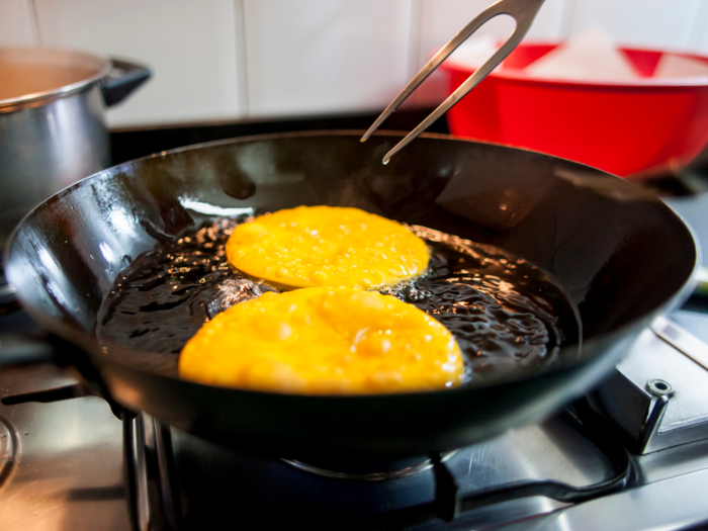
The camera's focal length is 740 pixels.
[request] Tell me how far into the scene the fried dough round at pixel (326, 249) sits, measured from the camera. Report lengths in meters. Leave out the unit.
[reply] 0.466
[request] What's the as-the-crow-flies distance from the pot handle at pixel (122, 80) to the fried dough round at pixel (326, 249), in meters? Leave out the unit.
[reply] 0.179
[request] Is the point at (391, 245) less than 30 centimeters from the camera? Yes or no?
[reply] No
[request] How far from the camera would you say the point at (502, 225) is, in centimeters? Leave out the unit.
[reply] 48.2
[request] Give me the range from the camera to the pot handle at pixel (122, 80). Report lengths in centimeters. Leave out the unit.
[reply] 49.0
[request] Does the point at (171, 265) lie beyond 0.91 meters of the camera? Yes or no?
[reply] No
